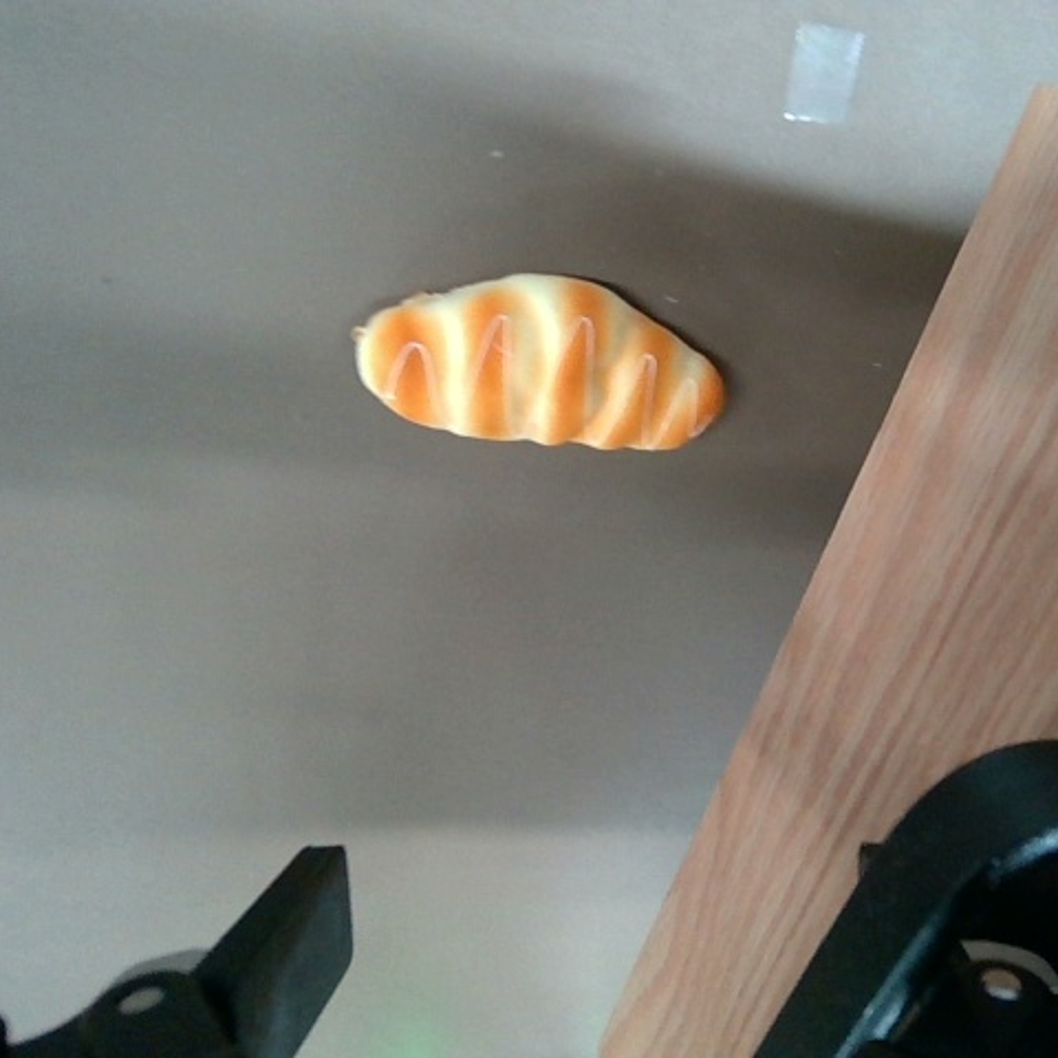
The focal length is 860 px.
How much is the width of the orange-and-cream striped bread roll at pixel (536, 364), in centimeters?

It measures about 5.8 cm.

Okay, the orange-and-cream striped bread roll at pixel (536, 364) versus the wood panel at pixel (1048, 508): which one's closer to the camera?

The wood panel is closer to the camera.

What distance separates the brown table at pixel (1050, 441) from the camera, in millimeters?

134 mm, roughly.

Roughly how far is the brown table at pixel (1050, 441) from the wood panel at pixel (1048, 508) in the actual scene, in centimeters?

That's roughly 1.1 cm.

